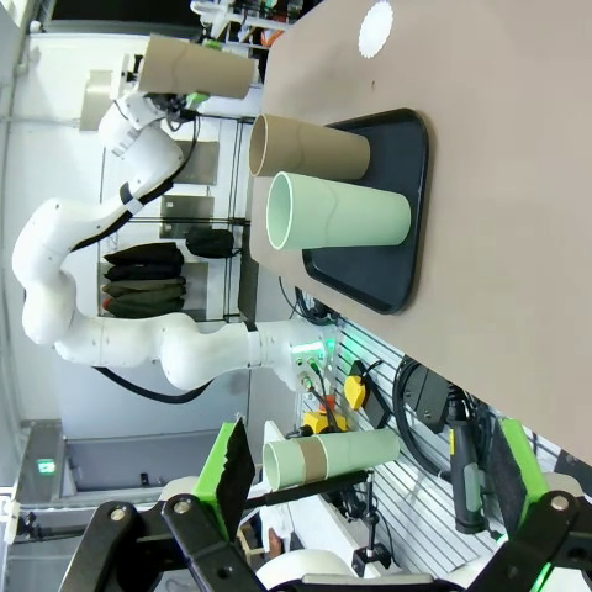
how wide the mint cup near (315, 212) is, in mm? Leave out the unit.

71

